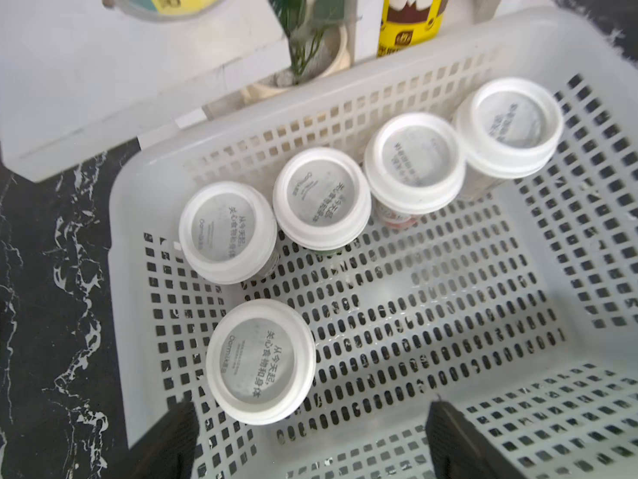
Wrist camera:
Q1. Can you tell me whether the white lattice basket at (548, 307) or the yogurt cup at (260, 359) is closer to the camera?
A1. Looking at the white lattice basket at (548, 307) and the yogurt cup at (260, 359), the camera sits closer to the yogurt cup.

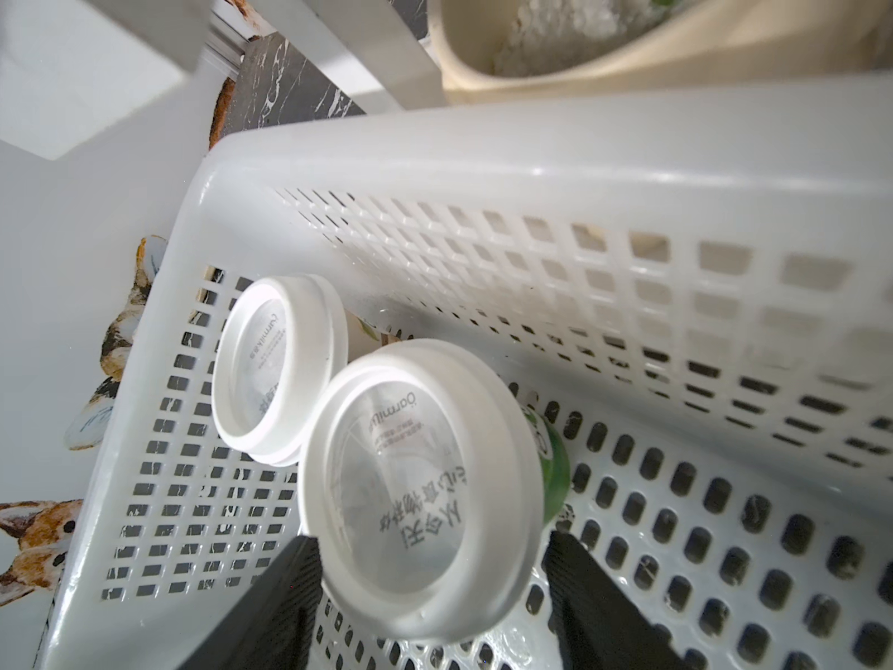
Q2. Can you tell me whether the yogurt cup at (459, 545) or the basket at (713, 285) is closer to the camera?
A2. Looking at the yogurt cup at (459, 545) and the basket at (713, 285), the camera sits closer to the basket.

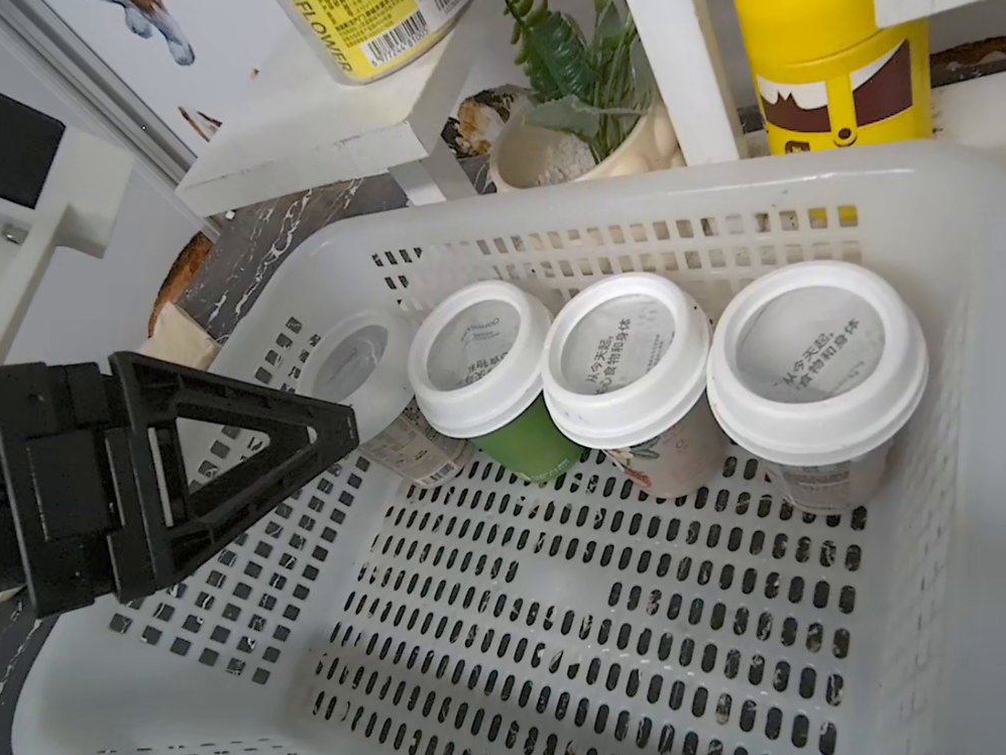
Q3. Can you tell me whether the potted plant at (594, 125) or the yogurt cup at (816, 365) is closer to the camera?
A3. Looking at the potted plant at (594, 125) and the yogurt cup at (816, 365), the camera sits closer to the yogurt cup.

